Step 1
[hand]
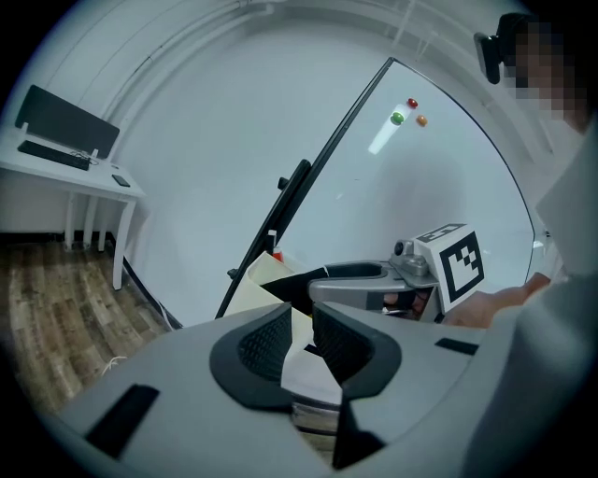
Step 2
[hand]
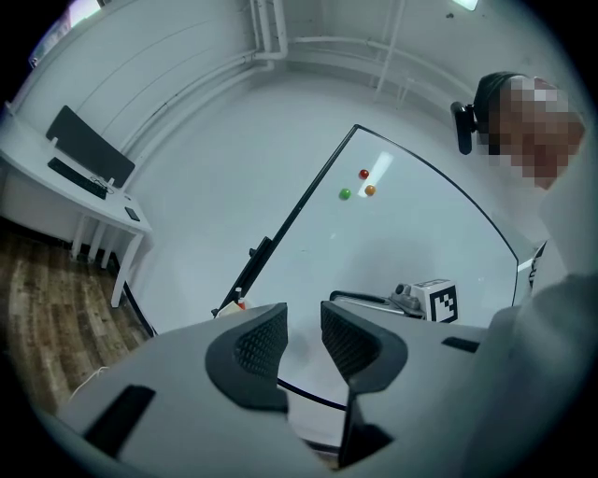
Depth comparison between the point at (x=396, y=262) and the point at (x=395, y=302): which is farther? The point at (x=396, y=262).
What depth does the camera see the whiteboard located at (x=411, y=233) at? 0.355 m.
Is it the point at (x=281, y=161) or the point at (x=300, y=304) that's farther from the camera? The point at (x=281, y=161).
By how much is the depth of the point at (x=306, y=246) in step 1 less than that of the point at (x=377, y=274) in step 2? 0.077 m.
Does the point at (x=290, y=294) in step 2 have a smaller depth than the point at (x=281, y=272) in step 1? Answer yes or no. No.
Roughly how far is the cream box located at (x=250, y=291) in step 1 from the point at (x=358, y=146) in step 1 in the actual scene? 0.318 m.
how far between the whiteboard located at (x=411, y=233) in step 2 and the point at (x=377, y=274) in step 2 0.169 m.
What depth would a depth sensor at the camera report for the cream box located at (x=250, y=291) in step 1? 0.153 m.
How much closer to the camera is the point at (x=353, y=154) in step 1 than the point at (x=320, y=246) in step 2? 0.115 m.
